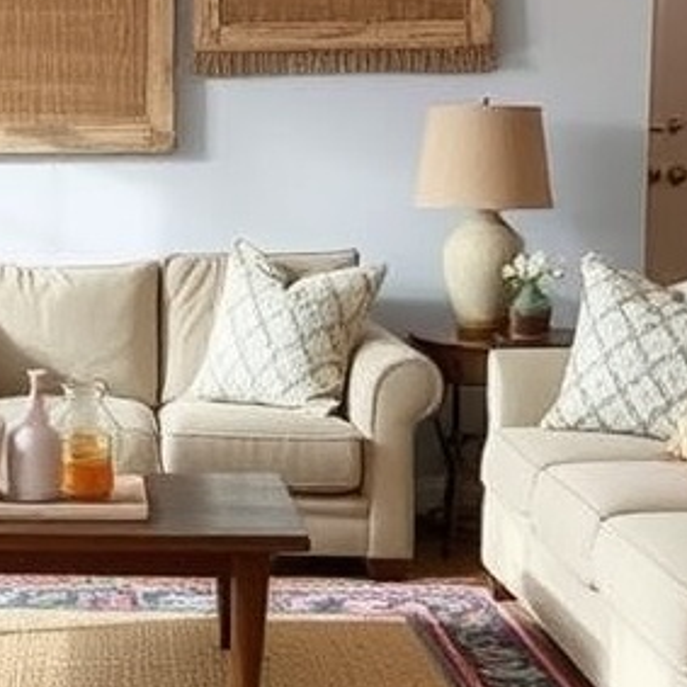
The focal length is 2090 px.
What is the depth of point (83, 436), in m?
4.25
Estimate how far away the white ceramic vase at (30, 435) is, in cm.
424.2
